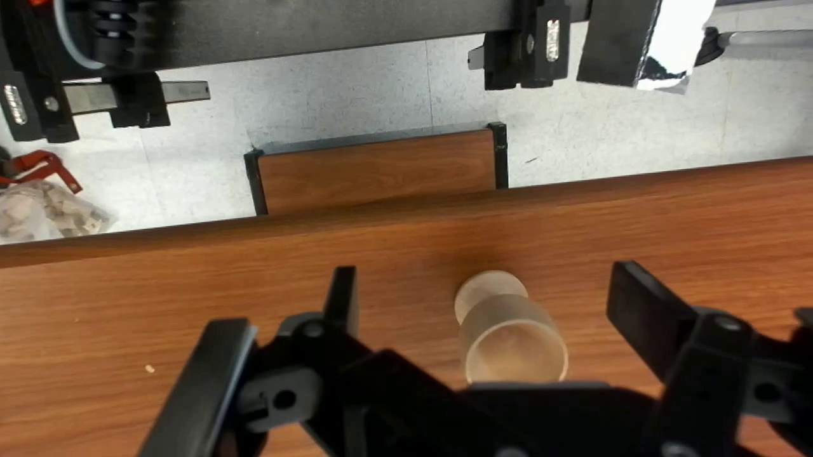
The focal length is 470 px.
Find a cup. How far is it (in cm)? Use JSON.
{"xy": [508, 327], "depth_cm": 20.5}
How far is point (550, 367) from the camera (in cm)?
20.6
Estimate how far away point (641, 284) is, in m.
0.140
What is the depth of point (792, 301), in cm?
26.4
